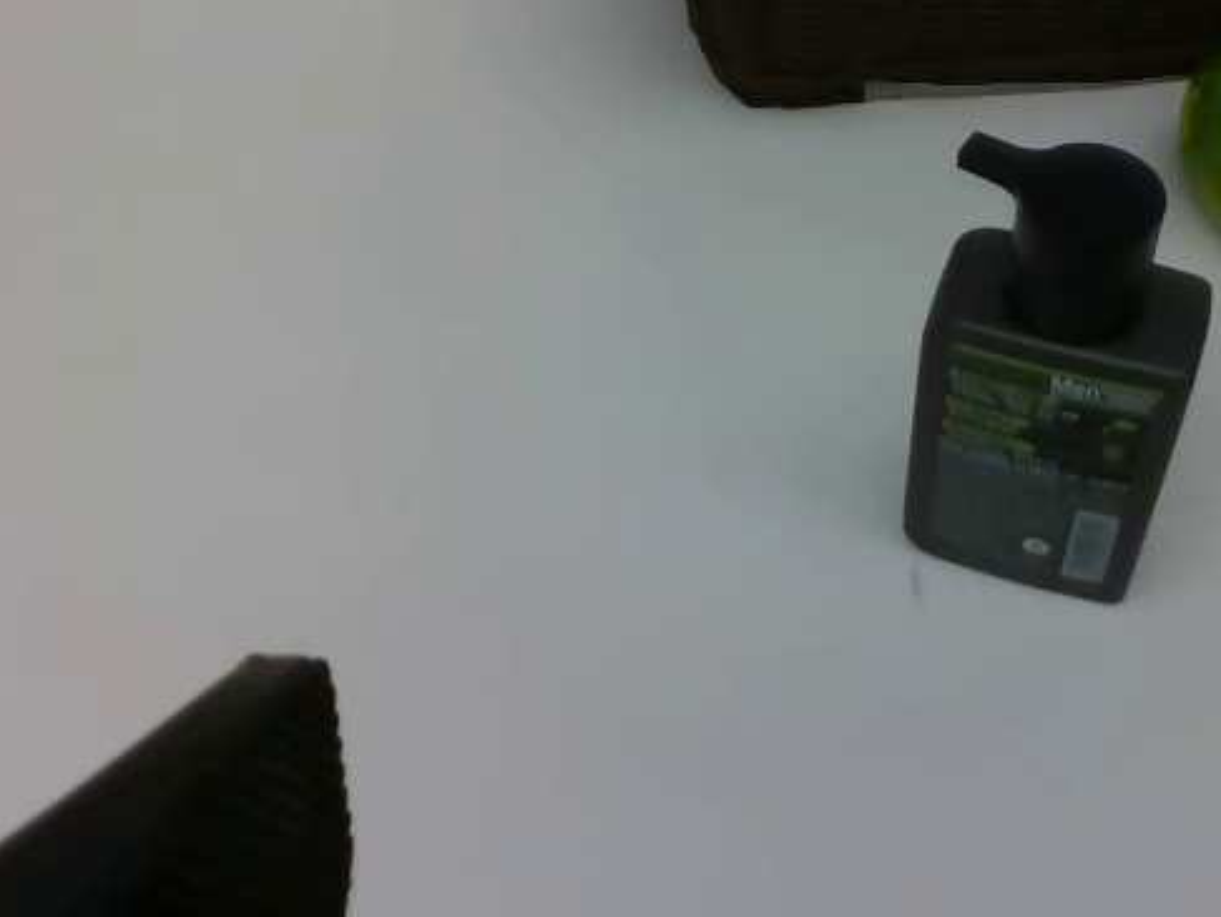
### Is the dark grey-green bottle less broad than 5 inches? Yes or no?
Yes

### Without touching the camera, which way should the dark grey-green bottle be moved sideways so that it's centred horizontally in the frame?
Left

